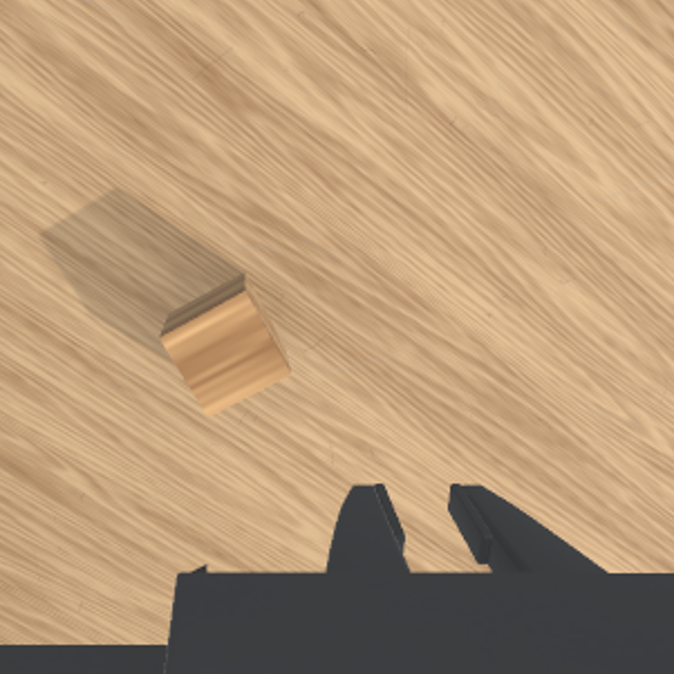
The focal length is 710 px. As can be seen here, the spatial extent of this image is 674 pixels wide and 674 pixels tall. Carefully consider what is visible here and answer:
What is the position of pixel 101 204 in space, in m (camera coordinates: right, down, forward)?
(-0.084, -0.047, 0.252)

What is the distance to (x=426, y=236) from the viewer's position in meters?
0.271

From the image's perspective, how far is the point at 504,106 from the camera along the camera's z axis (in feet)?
0.860

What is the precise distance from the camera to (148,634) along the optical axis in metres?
0.304

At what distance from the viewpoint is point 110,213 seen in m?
0.253

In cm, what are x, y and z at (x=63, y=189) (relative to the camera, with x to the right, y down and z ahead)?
(-9.7, -5.2, 24.9)

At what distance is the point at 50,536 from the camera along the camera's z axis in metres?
0.284

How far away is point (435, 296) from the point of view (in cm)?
27.7

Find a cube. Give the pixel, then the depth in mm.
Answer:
[225,345], 238 mm

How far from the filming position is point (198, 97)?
247 mm

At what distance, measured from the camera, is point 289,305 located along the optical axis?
271mm
